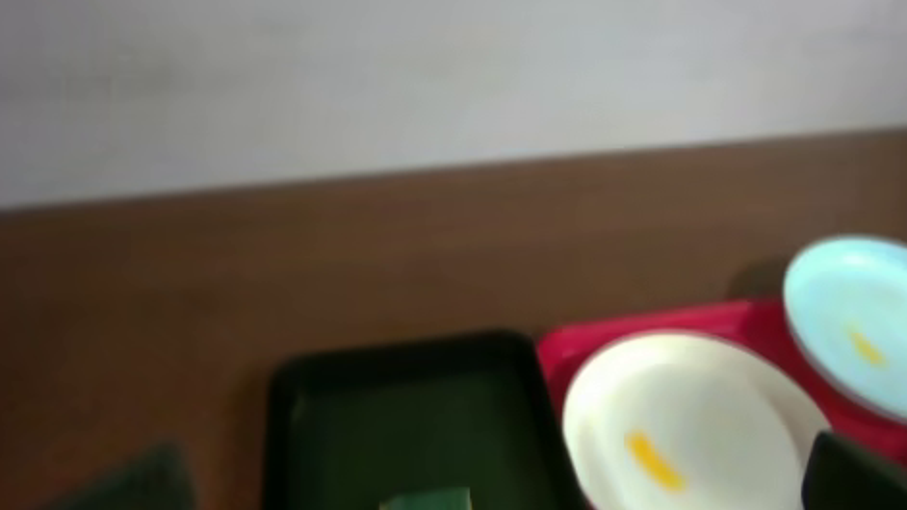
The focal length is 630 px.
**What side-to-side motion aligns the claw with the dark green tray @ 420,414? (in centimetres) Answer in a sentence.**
The lateral shift required before the jaws line up with the dark green tray @ 420,414 is 5.9 cm to the left.

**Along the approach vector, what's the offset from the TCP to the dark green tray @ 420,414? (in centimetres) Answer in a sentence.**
Looking down the gripper's axis, the fingertips are behind the dark green tray @ 420,414 by 28.5 cm.

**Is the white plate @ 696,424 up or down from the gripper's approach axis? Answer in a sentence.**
For pointing at the white plate @ 696,424, the required vertical shift in the gripper's frame is down.

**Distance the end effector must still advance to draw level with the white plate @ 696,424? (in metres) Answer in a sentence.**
Along the gripper's pointing direction, the white plate @ 696,424 lies ahead of the fingertips by 0.283 m.

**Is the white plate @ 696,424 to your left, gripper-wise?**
No.

